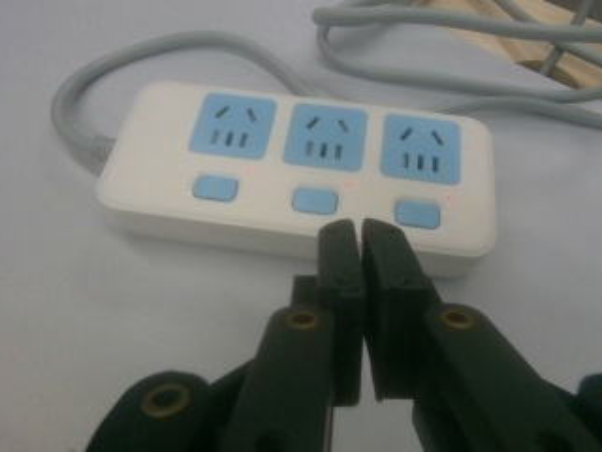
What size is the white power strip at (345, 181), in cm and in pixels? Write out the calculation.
Actual size ≈ 16.3 cm
Endpoints: (113, 150), (493, 202)
Size in pixels = sqrt((493 - 113)^2 + (202 - 150)^2) = 384 px
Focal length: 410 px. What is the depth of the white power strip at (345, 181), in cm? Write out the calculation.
Distance from the camera = focal length * actual size / size in pixels = 410 * 16.3 / 384 = 17.4 cm
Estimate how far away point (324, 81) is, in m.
0.234
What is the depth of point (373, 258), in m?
0.085
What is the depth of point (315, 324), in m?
0.069
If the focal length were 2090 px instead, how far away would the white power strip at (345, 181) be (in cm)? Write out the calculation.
Distance from the camera = focal length * actual size / size in pixels = 2090 * 16.3 / 384 = 88.7 cm
